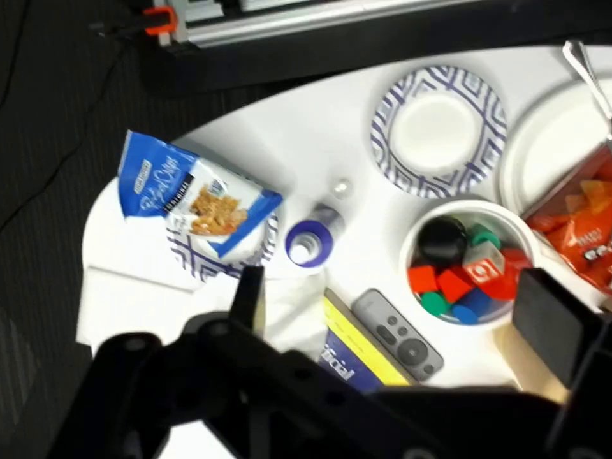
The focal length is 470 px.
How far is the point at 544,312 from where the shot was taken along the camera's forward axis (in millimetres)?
141

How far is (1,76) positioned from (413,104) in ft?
5.063

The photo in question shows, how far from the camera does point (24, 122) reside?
5.106 ft

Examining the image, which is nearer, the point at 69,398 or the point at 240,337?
the point at 240,337

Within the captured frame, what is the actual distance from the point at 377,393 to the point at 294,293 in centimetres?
53.2

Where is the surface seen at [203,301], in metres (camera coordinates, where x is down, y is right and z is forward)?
(0.093, -0.134, 0.605)

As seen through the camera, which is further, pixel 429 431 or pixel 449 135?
pixel 449 135

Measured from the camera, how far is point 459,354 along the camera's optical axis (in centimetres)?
60.6

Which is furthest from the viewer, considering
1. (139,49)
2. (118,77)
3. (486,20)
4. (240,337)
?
(118,77)

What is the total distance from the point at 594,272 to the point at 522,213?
0.098 m

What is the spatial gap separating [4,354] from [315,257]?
173.1cm

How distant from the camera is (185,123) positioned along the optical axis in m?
1.458

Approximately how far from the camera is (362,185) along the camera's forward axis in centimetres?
59.7

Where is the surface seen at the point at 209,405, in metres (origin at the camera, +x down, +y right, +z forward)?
(0.044, -0.024, 0.116)

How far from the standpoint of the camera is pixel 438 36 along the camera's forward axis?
0.561 meters

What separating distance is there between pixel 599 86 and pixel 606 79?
0.042 ft

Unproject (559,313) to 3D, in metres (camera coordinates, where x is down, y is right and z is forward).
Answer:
(0.024, 0.071, 0.133)

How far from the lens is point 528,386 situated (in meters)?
0.459

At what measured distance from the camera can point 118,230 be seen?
2.156 ft

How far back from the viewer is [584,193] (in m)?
0.514

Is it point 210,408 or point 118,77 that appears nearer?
point 210,408

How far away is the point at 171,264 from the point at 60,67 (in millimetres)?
1197

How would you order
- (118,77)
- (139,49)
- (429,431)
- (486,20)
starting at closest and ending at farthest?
(429,431)
(486,20)
(139,49)
(118,77)
